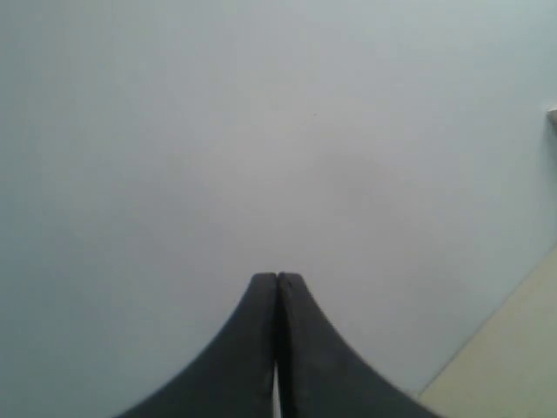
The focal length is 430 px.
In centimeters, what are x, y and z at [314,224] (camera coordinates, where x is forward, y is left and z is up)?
(75.0, -6.6, -6.1)

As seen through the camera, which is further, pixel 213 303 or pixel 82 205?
pixel 213 303

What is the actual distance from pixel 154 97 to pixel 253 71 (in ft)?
0.558

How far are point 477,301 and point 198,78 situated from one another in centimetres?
68.8

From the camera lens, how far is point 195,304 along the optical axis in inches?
26.65

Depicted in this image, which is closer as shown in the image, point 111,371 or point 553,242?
point 111,371

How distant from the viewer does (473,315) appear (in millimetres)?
863

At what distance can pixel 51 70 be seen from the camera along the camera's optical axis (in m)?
0.626

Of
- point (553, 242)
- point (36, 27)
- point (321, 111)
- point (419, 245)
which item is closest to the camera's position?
point (36, 27)

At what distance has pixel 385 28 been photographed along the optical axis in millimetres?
812

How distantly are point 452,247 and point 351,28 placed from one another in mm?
467

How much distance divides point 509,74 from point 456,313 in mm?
504

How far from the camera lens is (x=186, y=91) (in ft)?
2.257

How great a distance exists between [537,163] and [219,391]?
1.034 meters

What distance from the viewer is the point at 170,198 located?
0.673 meters

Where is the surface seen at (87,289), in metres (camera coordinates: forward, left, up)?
(0.632, 0.277, -0.146)

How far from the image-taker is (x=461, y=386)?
76.1 centimetres

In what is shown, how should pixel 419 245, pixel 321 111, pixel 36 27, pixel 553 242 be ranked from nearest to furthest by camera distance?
pixel 36 27, pixel 321 111, pixel 419 245, pixel 553 242

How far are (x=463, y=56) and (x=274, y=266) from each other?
1.857 feet

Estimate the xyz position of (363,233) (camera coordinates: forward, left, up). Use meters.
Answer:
(0.784, -0.158, -0.081)

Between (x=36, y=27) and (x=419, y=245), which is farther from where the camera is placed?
(x=419, y=245)

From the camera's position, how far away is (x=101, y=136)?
25.39 inches

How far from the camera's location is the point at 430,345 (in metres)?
0.829
